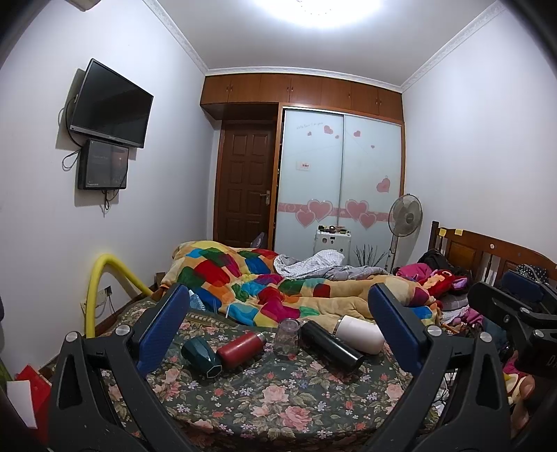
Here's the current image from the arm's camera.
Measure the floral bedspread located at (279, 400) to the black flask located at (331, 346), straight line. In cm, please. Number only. 18.7
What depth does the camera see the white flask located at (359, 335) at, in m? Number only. 0.475
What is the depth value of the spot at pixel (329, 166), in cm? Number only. 235.5
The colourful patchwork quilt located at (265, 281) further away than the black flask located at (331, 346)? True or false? True.
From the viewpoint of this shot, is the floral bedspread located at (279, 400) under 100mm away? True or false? False.
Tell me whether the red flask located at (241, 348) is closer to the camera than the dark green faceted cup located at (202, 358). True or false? False.
